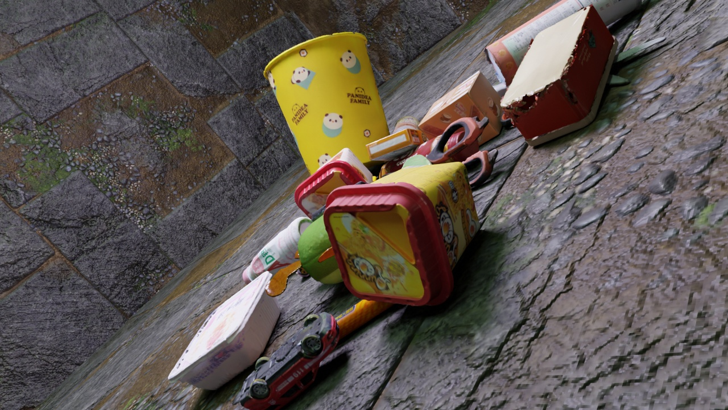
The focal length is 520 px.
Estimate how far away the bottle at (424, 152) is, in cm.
75.8
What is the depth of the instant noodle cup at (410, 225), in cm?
49.2
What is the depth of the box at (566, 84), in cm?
60.4
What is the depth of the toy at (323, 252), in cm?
65.5
